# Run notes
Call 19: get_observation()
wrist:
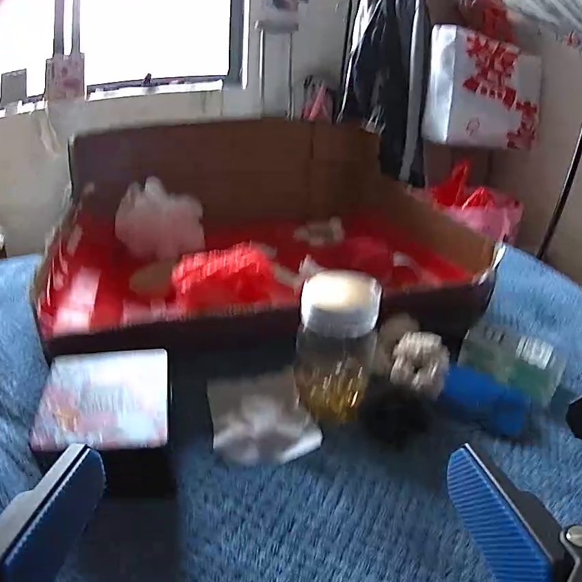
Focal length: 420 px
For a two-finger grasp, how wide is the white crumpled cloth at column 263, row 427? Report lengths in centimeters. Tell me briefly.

Approximately 5.4 cm.

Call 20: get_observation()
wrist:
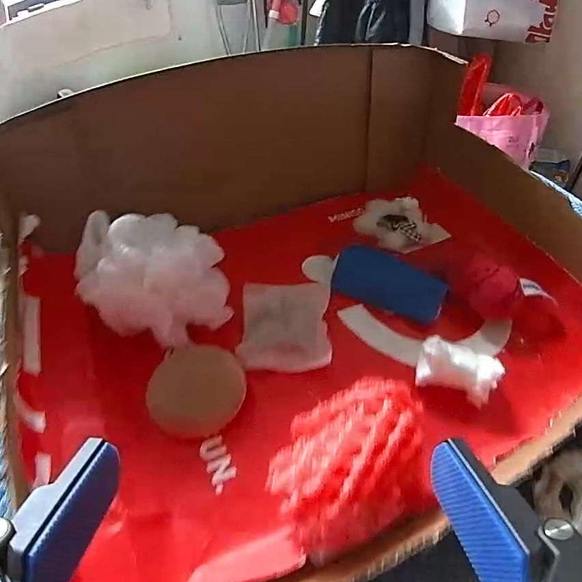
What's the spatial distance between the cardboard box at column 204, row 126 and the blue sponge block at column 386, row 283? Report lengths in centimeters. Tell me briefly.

Roughly 16.3 cm.

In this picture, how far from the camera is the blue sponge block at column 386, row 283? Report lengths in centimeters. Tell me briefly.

27.2 cm from the camera.

